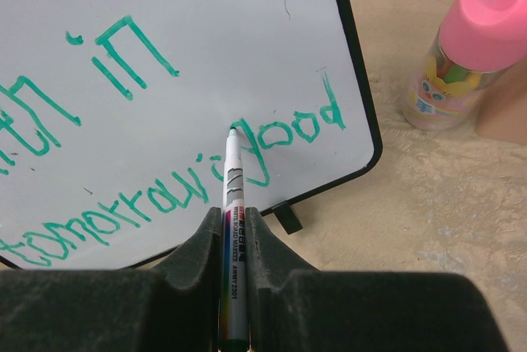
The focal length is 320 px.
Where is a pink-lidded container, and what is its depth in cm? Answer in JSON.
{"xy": [489, 33], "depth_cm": 13.7}
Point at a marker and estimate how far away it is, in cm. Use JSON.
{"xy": [233, 317], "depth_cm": 9.3}
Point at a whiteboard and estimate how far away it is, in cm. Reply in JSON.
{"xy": [86, 97], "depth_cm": 17.1}
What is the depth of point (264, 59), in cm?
16.8
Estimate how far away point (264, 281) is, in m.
0.07
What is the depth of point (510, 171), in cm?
22.8
